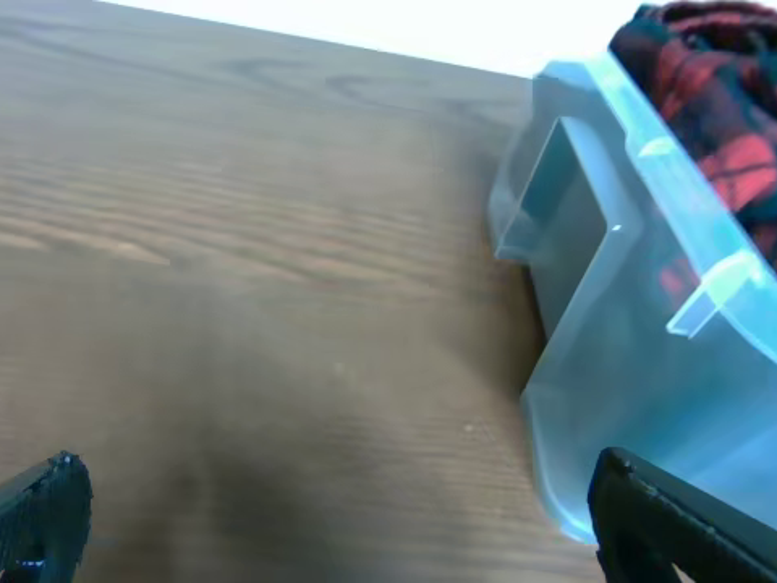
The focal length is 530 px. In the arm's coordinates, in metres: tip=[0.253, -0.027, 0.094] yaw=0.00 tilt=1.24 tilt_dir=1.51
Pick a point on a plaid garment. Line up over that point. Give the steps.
Plaid garment: pixel (734, 65)
Going straight down, the gripper lands: below the image
Offset right in the image ≈ 0.164 m
Offset up in the image ≈ 0.178 m
Image right, in the arm's axes = (cos(yaw), sin(yaw)) = (cos(0.00), sin(0.00)) = (1.000, 0.000)
Image up, in the arm's axes = (-sin(yaw), cos(yaw)) = (0.000, 1.000)
Move = offset right × image right + offset up × image up = 0.164 × (1.000, 0.000) + 0.178 × (0.000, 1.000) = (0.164, 0.178) m
Goal = tip + move = (0.253, -0.027) + (0.164, 0.178) = (0.417, 0.151) m
Length of the move = √(0.164² + 0.178²) = 0.242 m
Lined up before the move (within 0.02 m)? 0.242 ≥ 0.02, so no
